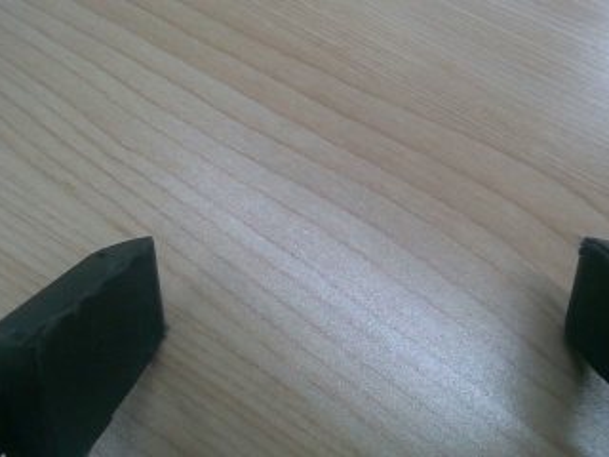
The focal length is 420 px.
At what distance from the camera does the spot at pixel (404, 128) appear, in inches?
approximately 4.8in
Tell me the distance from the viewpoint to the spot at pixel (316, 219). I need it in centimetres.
approximately 11.0cm
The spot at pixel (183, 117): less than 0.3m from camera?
yep
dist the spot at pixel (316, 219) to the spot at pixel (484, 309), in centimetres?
approximately 4.7cm
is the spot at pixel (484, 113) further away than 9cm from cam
yep
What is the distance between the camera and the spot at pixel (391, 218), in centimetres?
approximately 10.9cm
